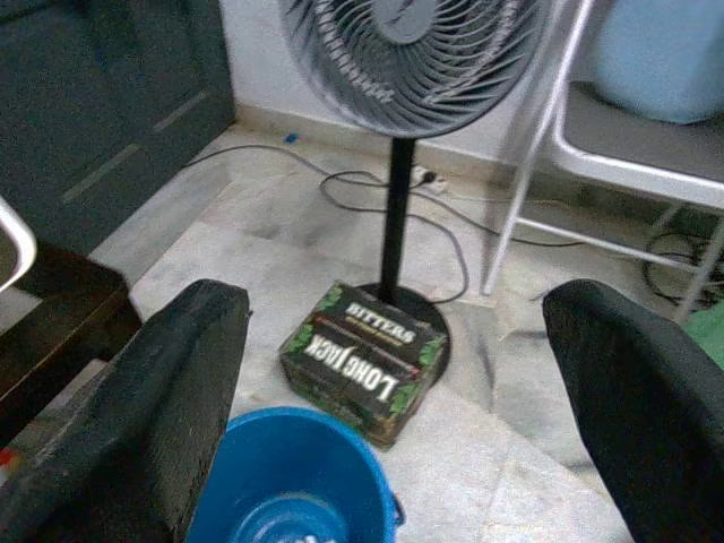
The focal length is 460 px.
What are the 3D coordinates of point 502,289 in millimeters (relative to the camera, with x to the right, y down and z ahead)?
(315, 53, 1027)

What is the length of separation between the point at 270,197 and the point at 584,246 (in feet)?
2.660

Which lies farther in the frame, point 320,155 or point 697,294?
point 320,155

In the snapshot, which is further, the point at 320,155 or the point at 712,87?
the point at 320,155

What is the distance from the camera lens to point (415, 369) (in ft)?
2.396

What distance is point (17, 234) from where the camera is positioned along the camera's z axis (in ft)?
1.195

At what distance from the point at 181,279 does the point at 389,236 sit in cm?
52.6

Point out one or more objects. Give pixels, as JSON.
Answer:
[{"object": "cable", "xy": [363, 183]}]

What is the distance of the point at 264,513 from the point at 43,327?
1.443 ft

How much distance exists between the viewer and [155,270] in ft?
3.342

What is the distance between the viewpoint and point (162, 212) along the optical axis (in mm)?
1128

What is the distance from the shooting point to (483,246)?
1.113 m

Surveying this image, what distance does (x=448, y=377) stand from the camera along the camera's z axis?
0.880 metres

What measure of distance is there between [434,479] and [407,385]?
18.1 centimetres

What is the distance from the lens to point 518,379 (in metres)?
0.882

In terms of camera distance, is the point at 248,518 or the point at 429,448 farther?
the point at 429,448

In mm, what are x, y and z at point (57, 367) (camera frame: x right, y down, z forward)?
(-304, 101, 445)

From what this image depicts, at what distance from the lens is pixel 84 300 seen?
1.530 ft
